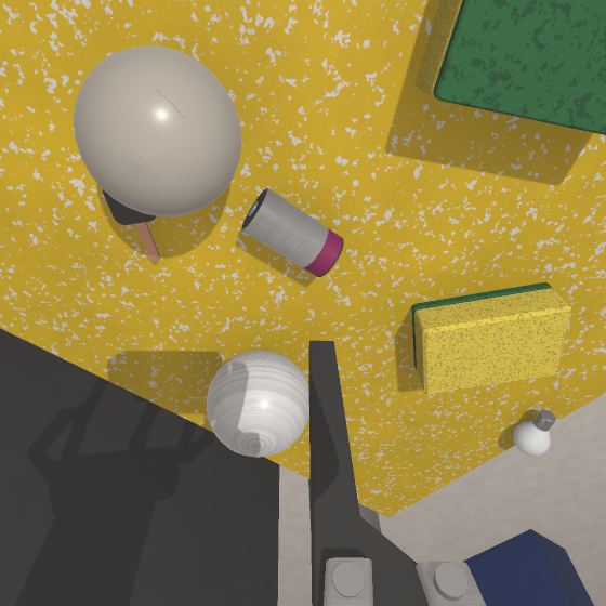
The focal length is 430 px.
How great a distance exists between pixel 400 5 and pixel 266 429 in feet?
0.718

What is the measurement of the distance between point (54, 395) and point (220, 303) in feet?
1.046

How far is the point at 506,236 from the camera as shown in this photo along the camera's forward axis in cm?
25.1

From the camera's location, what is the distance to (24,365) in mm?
474

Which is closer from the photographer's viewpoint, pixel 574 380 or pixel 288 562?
pixel 574 380

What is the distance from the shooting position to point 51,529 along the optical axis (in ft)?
1.278

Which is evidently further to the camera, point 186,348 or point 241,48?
point 186,348

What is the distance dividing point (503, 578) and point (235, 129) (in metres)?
2.784

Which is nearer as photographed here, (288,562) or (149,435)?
(149,435)

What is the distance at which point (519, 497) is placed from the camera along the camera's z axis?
2097 mm

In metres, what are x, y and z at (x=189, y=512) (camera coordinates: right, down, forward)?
(-0.130, 0.242, 0.493)

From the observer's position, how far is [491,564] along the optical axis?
232.6 centimetres

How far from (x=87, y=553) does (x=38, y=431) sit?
0.130m

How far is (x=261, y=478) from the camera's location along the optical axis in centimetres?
60.1

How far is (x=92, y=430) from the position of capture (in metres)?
0.478

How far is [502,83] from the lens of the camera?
17.2cm

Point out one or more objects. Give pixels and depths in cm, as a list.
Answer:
- bulb [535, 434]: 32.7 cm
- key [137, 221]: 23.5 cm
- sponge [521, 60]: 16.8 cm
- battery [292, 234]: 21.8 cm
- ball [157, 131]: 15.1 cm

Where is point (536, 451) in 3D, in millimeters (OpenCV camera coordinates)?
(179, 114, 328)
